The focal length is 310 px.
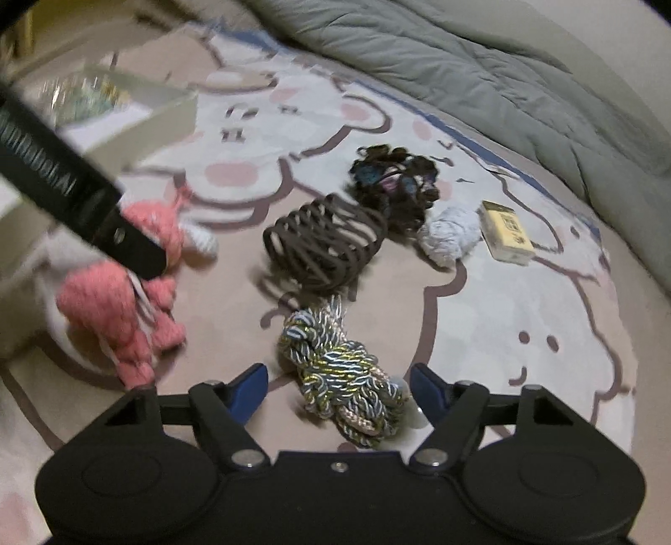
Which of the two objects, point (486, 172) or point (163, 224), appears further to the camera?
point (486, 172)

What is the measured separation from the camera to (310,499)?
4.5 centimetres

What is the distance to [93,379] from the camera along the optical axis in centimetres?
14.2

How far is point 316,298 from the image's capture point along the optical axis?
21.6 centimetres

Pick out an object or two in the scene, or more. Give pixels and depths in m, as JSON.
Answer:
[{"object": "yellow box", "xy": [505, 237], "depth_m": 0.297}]

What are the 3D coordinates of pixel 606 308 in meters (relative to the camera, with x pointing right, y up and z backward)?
(0.356, -0.023, -0.309)

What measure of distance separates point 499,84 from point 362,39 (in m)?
0.31

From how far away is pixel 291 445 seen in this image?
163 mm

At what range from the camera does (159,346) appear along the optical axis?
0.16 m

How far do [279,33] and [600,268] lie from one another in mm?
836

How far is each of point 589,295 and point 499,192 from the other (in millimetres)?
188

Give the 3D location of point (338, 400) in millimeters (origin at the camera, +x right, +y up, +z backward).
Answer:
(-2, -59, -160)

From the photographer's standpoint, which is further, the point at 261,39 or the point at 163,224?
the point at 261,39

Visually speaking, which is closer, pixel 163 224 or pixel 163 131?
pixel 163 224

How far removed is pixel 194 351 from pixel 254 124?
271 mm

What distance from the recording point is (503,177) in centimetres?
40.5

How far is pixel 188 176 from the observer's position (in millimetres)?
244

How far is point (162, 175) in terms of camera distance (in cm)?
23.7
